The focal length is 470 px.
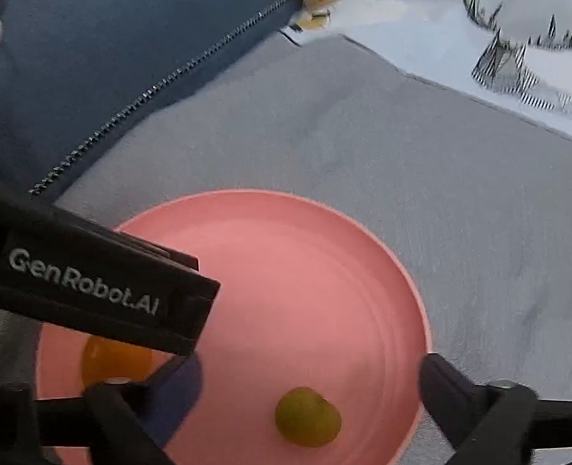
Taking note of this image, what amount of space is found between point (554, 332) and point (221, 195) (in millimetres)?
216

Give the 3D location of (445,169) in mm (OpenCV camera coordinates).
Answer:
(118, -47, 335)

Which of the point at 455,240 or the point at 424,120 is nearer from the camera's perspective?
the point at 455,240

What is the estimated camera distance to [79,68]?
0.29 meters

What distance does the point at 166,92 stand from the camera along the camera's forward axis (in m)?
0.38

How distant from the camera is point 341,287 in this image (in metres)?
0.26

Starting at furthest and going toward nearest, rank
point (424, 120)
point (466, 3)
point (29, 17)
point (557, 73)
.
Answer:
point (466, 3) > point (557, 73) > point (424, 120) > point (29, 17)

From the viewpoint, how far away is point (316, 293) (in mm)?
255

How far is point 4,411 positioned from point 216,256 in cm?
19.9

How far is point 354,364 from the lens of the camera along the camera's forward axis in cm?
22.7

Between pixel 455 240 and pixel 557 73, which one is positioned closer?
pixel 455 240

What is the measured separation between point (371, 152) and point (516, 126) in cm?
14.1

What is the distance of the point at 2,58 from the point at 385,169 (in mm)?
270

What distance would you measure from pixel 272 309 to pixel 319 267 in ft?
0.12

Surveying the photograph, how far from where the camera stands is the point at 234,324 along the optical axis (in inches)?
9.69

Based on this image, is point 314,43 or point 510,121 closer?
point 510,121

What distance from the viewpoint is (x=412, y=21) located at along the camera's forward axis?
1.612 ft

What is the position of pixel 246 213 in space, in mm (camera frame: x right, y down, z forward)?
(-24, -11, 284)

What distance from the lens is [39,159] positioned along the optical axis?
0.28m

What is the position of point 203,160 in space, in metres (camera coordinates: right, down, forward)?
(-0.059, -0.051, 0.328)

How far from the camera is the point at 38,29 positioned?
252 mm

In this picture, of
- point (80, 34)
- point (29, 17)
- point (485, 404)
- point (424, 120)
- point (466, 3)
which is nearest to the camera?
point (485, 404)

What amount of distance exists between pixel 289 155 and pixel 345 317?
0.14 metres
